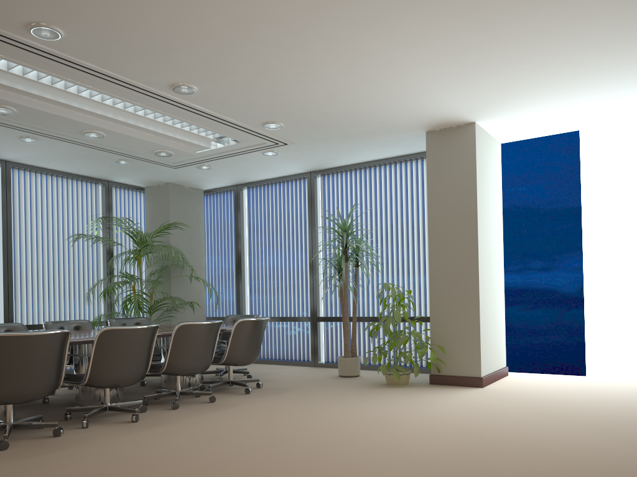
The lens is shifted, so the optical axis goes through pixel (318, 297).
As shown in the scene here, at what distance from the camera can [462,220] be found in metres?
6.36

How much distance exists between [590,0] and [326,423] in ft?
12.0

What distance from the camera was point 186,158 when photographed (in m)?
7.57

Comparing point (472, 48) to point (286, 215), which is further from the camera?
point (286, 215)

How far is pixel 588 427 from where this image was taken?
429 centimetres

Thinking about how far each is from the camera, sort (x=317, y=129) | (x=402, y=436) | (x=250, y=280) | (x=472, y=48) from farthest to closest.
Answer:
(x=250, y=280)
(x=317, y=129)
(x=472, y=48)
(x=402, y=436)

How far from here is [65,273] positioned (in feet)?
27.2

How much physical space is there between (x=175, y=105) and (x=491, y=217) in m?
3.90

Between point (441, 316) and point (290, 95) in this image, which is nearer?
point (290, 95)

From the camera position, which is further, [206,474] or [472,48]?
[472,48]

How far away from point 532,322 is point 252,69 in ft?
96.2

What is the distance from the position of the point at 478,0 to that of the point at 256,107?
2591mm

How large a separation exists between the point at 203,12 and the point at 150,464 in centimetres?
307

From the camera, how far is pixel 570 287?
30.4 meters

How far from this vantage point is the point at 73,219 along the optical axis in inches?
332

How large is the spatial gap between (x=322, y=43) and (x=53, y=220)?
566 centimetres

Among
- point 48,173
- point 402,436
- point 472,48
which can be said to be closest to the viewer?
point 402,436

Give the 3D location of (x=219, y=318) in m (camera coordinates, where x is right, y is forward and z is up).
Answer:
(-1.74, 9.63, -0.39)

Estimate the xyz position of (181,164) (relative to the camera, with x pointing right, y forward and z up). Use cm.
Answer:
(-196, 784, 190)

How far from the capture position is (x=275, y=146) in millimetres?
7031

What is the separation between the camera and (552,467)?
10.9 ft

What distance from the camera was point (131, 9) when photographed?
12.2 ft

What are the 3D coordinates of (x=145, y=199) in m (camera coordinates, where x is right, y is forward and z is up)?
(-2.96, 9.37, 1.66)
